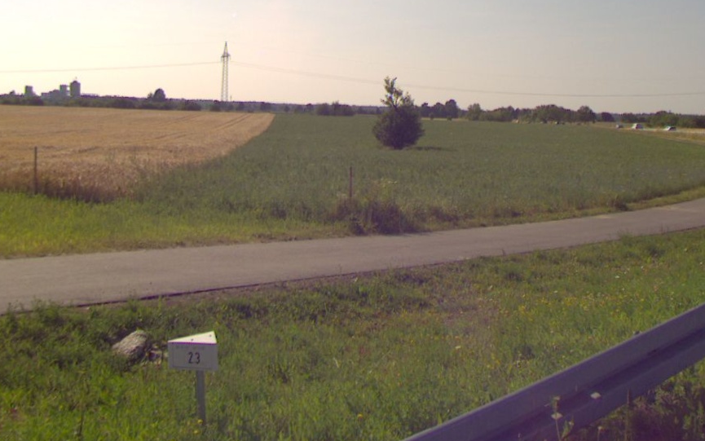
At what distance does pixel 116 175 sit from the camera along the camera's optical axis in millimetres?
20546

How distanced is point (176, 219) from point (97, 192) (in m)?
3.97

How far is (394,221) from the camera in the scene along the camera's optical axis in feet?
56.0

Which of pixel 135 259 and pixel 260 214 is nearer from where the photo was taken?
pixel 135 259

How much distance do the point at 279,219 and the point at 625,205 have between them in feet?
47.3

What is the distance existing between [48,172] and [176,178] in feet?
11.5

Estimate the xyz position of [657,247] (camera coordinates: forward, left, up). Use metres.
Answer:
(16.03, -5.81, -0.45)

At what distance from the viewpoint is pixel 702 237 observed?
1827 centimetres

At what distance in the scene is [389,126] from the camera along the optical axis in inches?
2940

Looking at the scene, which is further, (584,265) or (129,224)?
(129,224)

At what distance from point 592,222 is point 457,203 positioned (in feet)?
11.3

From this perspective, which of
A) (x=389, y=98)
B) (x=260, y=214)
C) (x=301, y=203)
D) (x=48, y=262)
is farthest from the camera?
(x=389, y=98)

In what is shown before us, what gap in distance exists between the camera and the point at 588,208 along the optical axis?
24.9 metres

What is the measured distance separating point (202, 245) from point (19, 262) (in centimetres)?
318

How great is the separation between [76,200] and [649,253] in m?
12.4

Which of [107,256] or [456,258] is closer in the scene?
[107,256]

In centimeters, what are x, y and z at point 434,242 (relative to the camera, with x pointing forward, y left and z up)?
(1492, -147, -37)

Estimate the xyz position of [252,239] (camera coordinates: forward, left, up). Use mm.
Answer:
(14101, 1747, -309)

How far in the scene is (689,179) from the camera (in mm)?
38965

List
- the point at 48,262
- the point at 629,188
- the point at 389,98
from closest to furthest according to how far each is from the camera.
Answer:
the point at 48,262
the point at 629,188
the point at 389,98

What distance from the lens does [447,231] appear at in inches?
687

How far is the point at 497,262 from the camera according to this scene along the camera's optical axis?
484 inches

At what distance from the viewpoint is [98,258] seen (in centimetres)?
1094
